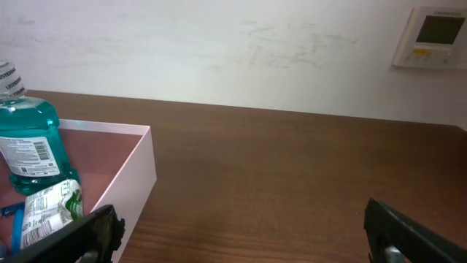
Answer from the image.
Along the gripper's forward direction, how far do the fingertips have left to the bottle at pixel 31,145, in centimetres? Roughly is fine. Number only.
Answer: 16
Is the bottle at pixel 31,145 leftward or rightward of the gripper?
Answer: left
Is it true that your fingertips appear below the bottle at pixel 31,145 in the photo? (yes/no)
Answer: Yes.
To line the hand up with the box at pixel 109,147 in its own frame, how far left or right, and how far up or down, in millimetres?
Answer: left by 173 and down by 88
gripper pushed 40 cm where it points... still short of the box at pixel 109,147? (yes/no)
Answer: No.
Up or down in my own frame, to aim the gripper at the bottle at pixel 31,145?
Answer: down
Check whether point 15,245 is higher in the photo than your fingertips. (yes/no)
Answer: No.
